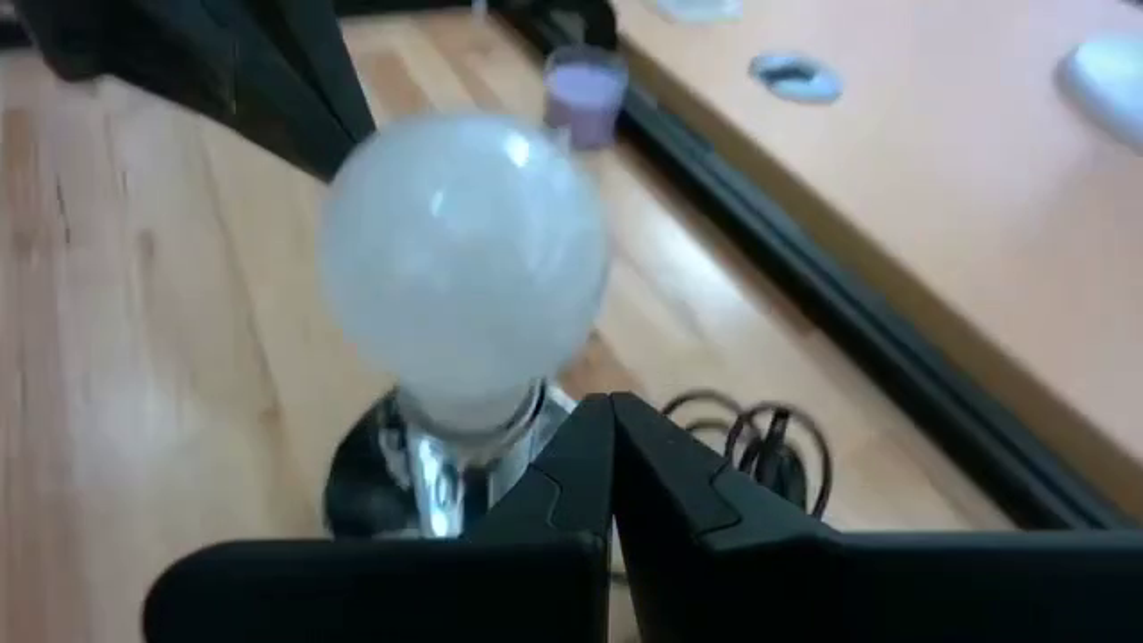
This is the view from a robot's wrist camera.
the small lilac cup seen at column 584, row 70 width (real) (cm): 5
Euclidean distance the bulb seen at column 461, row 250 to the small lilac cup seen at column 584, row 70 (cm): 29
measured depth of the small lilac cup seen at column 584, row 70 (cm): 36
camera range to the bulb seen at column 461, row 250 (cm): 11
